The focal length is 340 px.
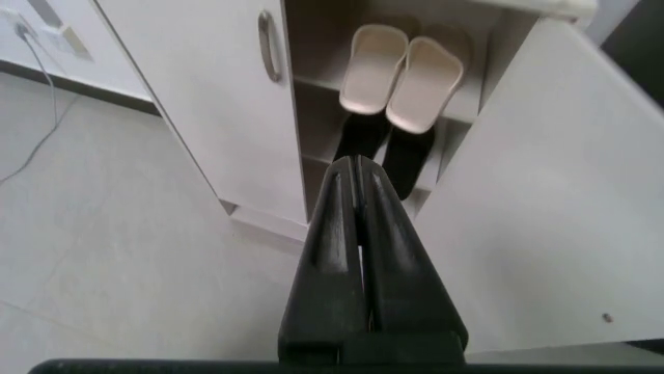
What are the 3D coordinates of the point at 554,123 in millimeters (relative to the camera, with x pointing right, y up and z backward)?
(228, 63, -346)

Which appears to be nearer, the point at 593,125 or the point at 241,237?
the point at 593,125

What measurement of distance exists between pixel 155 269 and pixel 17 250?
1.569 feet

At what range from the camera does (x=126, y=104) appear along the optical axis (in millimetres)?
1306

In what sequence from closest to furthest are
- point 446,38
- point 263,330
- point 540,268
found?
point 540,268 < point 446,38 < point 263,330

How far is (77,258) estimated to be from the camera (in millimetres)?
1101

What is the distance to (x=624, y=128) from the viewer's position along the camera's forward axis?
28.1 centimetres

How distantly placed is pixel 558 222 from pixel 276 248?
85.6 cm

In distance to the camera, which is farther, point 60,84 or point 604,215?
point 60,84

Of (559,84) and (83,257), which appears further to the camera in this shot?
(83,257)

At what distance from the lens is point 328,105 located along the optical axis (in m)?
0.845

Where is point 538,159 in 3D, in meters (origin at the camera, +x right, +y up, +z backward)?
(0.232, 0.028, -0.379)

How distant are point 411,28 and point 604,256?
18.86 inches

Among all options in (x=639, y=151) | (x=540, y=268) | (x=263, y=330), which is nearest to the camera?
(x=639, y=151)

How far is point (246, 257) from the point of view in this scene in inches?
42.78

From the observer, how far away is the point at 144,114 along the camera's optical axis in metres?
1.322

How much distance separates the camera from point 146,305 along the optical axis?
103.6 cm

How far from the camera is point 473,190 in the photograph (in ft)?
1.723

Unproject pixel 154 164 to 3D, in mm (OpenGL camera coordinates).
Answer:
(-637, 72, -1226)

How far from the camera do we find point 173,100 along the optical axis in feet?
2.023

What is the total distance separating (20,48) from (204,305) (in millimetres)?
1160

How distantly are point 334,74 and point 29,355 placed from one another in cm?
118.9

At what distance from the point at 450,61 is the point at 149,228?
104.0 centimetres
